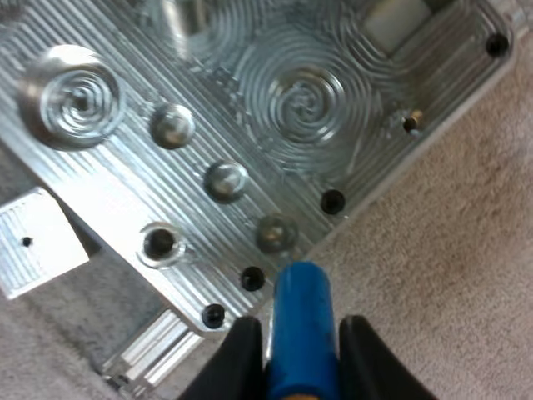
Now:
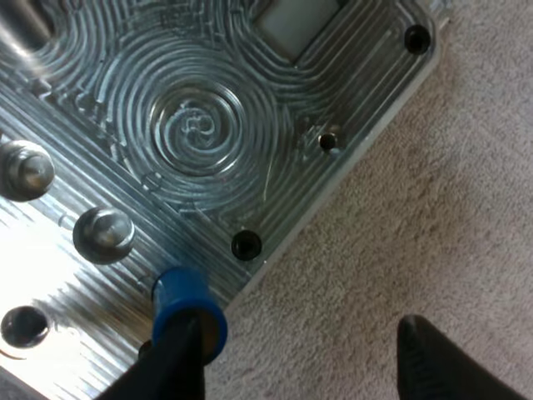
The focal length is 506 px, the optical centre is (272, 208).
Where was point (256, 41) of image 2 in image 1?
[360, 37]
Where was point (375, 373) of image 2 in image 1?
[427, 333]
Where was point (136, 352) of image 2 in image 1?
[239, 275]
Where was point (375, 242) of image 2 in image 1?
[440, 219]
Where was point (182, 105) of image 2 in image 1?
[295, 85]
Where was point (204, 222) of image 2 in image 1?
[301, 180]
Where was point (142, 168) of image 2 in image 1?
[259, 133]
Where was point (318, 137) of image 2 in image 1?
[402, 120]
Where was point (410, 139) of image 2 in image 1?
[482, 131]
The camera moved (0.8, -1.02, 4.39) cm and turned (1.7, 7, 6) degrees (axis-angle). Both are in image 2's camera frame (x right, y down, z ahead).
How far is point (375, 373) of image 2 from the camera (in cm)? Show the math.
Same point in image 1: (427, 333)
Lens distortion: small
Corrected for the turn = (427, 333) rotated by (-1.7, -7, -6) degrees = (375, 332)
Parallax in y = 332 - 373 = -41 px
Pixels from centre = 332 - 208 = 124 px
Depth = (focal length · move down - pixels from centre · move ahead) / parallax = (506 · (-1.02) - 124 · 4.39) / (-41) = (-516.12 - 544.36) / (-41) = -1060.48 / (-41) = 25.9 cm
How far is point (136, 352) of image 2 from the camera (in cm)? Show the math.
Same point in image 1: (239, 275)
Lens distortion: small
Corrected for the turn = (239, 275) rotated by (-1.7, -7, -6) degrees = (184, 298)
Parallax in y = 298 - 352 = -54 px
Pixels from centre = 298 - 208 = 90 px
Depth = (focal length · move down - pixels from centre · move ahead) / parallax = (506 · (-1.02) - 90 · 4.39) / (-54) = (-516.12 - 395.1) / (-54) = -911.22 / (-54) = 16.9 cm
